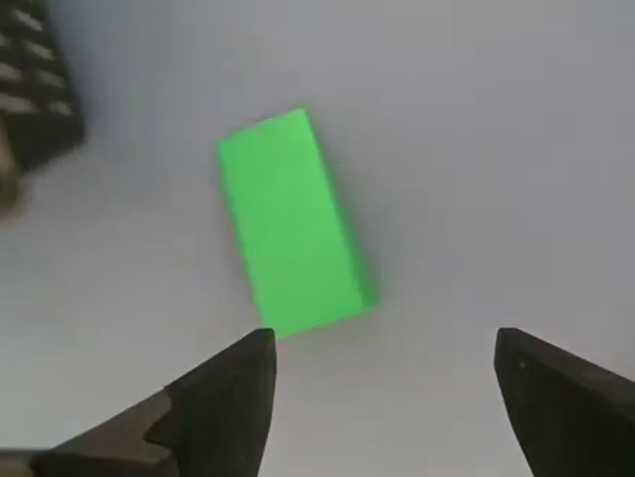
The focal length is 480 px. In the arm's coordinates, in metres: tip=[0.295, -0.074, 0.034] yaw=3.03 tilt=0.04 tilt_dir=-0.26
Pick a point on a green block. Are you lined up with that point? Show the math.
Green block: pixel (310, 284)
Going straight down, the gripper lands at: (375, 264)
Gap right in the image ≈ -0.020 m
Gap up in the image ≈ 0.001 m
Image right, in the arm's axes = (cos(yaw), sin(yaw)) = (cos(3.03), sin(3.03)) = (-0.994, 0.111)
Image up, in the arm's axes = (-sin(yaw), cos(yaw)) = (-0.111, -0.994)
Move = gap right × image right + gap up × image up = -0.020 × (-0.994, 0.111) + 0.001 × (-0.111, -0.994) = (0.020, -0.003) m
New position = tip + move = (0.295, -0.074) + (0.020, -0.003) = (0.315, -0.077) m
Distance to move = √(0.020² + (-0.003)²) = 0.02022 m
Lined up (within 0.02 m)? 0.02022 ≥ 0.02, so no
